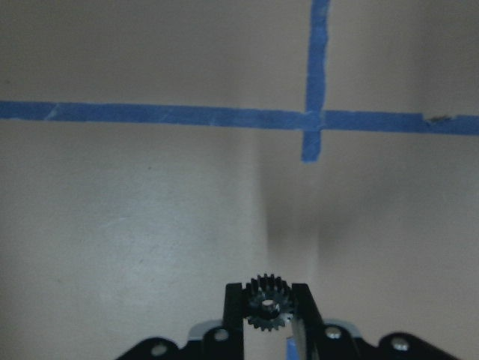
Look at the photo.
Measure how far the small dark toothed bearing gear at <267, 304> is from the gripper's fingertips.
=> 1.1 cm
